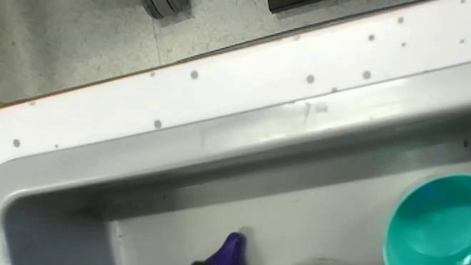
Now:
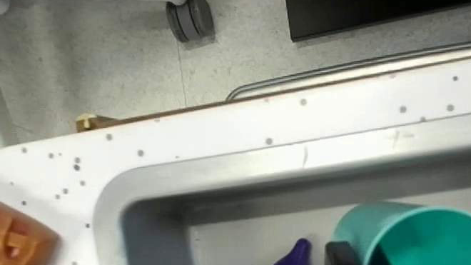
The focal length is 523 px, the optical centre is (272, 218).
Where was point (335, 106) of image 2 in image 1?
[231, 77]
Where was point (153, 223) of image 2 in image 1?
[55, 221]
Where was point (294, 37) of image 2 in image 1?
[273, 8]
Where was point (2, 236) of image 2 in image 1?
out of view
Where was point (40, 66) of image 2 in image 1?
[13, 51]
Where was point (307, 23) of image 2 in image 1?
out of view
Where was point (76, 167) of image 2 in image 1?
out of view
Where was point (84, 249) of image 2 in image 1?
out of view
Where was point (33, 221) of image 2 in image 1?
out of view
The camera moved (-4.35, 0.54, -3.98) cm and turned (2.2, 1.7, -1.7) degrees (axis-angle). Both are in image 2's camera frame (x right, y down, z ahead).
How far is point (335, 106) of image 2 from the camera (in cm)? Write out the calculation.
Match in image 1: (231, 77)
Lens distortion: small
Without the rotation = (231, 77) rotated by (-2.2, -1.7, 1.7) degrees = (220, 97)
Shift in x = 220 - 335 = -115 px
Pixels from centre = 220 - 272 = -52 px
Depth = (focal length * move right - pixels from centre * move ahead) / shift = (523 * (-4.35) - (-52) * (-3.98)) / (-115) = (-2275.05 - 206.96) / (-115) = -2482.01 / (-115) = 21.6 cm
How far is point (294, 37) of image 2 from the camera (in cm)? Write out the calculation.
Match in image 1: (273, 8)
Lens distortion: small
Without the rotation = (273, 8) rotated by (-2.2, -1.7, 1.7) degrees = (263, 31)
Shift in x = 263 - 294 = -31 px
Pixels from centre = 263 - 272 = -9 px
Depth = (focal length * move right - pixels from centre * move ahead) / shift = (523 * (-4.35) - (-9) * (-3.98)) / (-31) = (-2275.05 - 35.82) / (-31) = -2310.87 / (-31) = 74.5 cm
